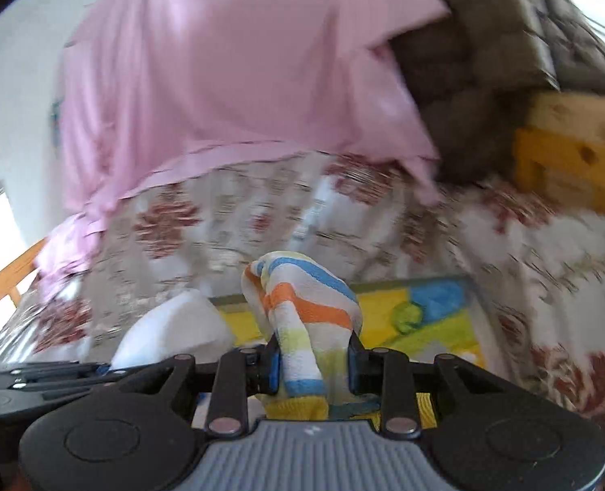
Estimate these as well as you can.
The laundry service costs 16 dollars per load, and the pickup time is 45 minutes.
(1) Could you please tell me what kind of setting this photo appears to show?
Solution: It appears to be an indoor room with patterned fabric and draped cloth in the background.
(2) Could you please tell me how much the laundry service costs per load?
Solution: The laundry service costs 16 dollars per load.
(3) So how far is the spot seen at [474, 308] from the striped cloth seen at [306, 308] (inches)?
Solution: 9.7
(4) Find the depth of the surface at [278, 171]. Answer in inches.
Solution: 21.0
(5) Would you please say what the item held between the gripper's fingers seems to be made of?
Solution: It seems to be made of soft fabric.
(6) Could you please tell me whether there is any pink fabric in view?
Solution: Yes, there is pink fabric draped in the background.
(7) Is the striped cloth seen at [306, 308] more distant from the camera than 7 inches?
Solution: No.
